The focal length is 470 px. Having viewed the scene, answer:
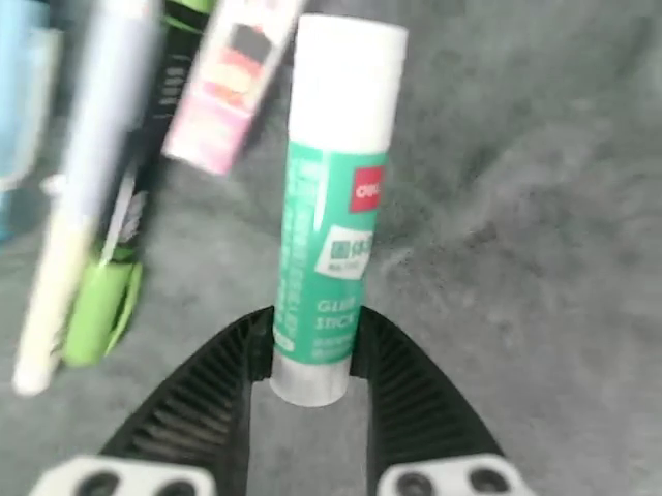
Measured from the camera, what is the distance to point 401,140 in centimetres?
13.1

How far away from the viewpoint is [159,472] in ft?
0.24

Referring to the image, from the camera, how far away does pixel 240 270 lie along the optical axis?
14.7 cm

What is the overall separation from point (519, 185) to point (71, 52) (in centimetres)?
12.7

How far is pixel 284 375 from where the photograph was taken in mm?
118

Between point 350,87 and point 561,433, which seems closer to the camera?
point 350,87

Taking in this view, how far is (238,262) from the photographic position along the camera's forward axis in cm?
14.6

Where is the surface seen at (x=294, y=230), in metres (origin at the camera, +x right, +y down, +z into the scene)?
(-0.010, -0.004, 0.102)

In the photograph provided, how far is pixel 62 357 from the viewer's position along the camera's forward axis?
0.516 ft

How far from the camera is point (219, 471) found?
0.08m

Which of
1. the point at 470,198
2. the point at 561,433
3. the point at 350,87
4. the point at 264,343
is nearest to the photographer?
the point at 350,87

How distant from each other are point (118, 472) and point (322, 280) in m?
0.05

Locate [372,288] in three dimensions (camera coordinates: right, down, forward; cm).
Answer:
(1.0, 1.3, 14.9)

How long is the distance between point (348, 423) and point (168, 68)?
0.423 feet

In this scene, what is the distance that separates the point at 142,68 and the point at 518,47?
3.74 inches

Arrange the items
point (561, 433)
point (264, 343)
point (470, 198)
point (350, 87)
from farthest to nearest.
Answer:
point (561, 433), point (470, 198), point (264, 343), point (350, 87)

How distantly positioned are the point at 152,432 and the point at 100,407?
107 millimetres

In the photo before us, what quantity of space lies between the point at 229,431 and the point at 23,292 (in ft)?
0.35

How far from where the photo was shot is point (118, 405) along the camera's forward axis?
17.0 cm

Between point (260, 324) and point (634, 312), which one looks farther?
point (634, 312)

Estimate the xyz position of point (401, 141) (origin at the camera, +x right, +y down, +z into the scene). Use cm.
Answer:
(1.7, -3.0, 13.1)

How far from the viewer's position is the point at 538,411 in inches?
6.70

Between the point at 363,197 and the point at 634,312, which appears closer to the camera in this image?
the point at 363,197
